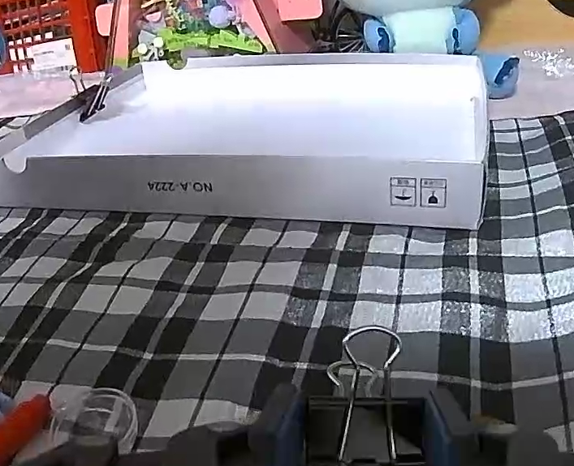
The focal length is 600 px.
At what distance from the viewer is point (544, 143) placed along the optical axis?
1.157ft

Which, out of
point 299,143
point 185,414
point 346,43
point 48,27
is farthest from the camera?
point 48,27

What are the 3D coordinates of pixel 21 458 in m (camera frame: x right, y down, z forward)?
(-0.093, 0.075, 0.183)

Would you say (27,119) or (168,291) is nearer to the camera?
(168,291)

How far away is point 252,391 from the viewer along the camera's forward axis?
201 mm

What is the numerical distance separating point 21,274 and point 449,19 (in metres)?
0.370

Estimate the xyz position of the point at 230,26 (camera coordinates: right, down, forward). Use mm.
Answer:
(-52, -181, 510)

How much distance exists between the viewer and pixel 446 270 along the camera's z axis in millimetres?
251

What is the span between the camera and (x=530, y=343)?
0.208 m

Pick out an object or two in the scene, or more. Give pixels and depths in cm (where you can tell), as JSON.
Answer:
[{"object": "clear capsule", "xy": [97, 416]}, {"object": "white shallow box", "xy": [239, 169], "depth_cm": 29.6}, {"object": "black binder clip", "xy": [365, 429]}]

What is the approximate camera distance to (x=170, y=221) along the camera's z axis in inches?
12.35

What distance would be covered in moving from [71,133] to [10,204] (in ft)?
0.334

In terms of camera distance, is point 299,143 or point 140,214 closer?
point 140,214

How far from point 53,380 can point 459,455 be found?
17.6 cm

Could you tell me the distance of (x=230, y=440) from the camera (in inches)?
3.61

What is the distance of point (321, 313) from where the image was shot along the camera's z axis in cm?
23.5

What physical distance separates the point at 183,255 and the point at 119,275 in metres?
0.032

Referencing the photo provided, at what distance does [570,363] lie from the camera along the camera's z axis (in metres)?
0.191
